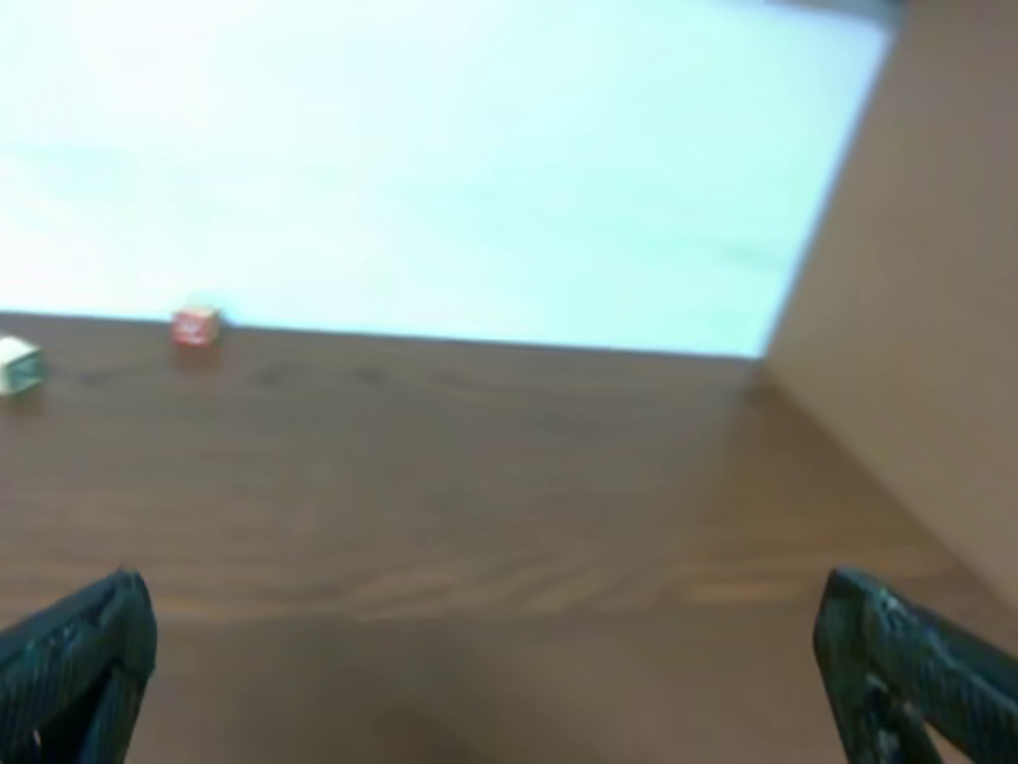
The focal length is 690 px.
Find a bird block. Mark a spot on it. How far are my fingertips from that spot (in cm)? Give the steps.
Where the fingertips would meet: at (471, 631), depth ≈ 9.5 cm
Bird block: at (5, 361), depth ≈ 49.1 cm
Ahead = object depth − fingertip depth = 49.1 − 9.5 = 39.6 cm
Right of the fingertips ≈ -33.6 cm
Down from the fingertips ≈ -4.7 cm
Straight-line distance = √(ahead² + right² + down²) = √(39.6² + (-33.6)² + (-4.7)²) = 52.1 cm
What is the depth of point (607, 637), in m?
0.415
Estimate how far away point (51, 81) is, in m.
0.513
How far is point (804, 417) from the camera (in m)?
0.703
